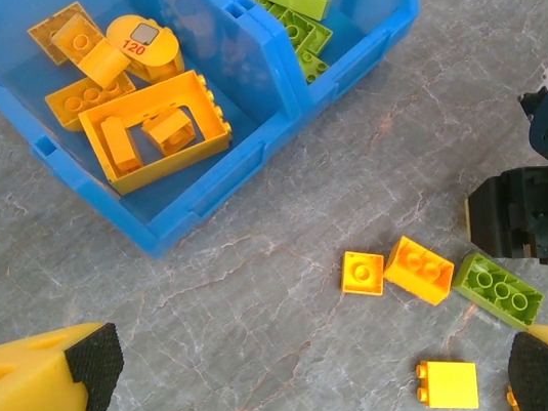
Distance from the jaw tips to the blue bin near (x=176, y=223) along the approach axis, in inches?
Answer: 6.6
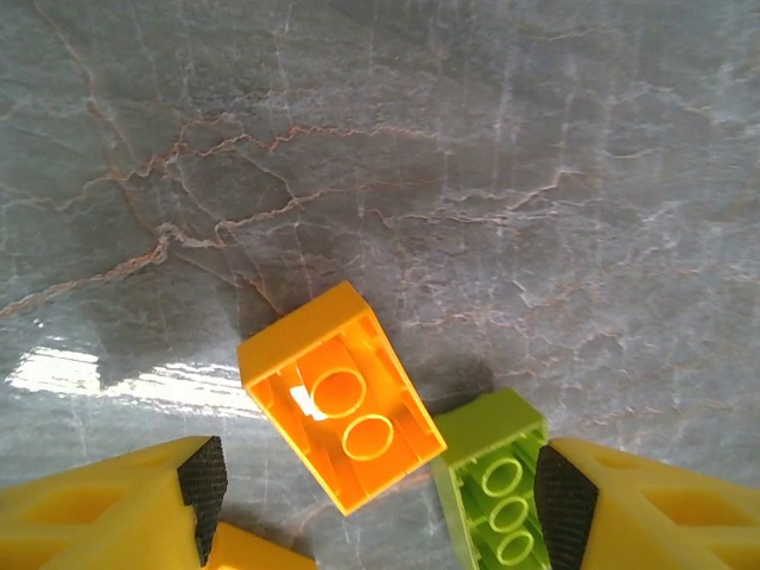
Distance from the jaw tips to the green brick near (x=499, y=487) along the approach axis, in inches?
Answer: 1.1
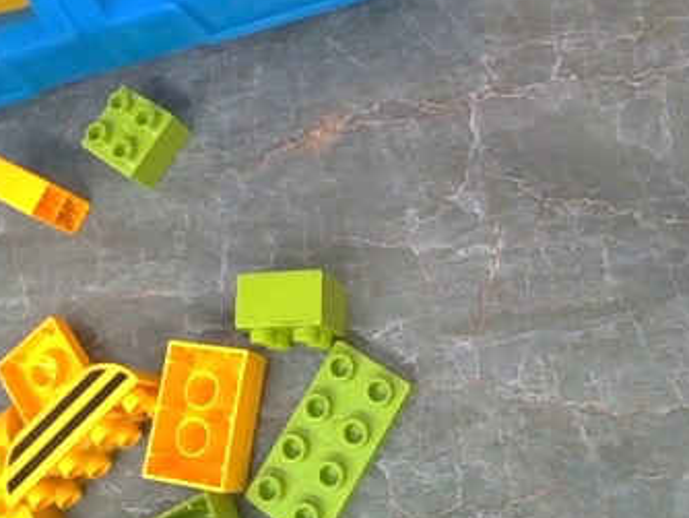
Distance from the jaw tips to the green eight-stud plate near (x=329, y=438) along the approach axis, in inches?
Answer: 5.5
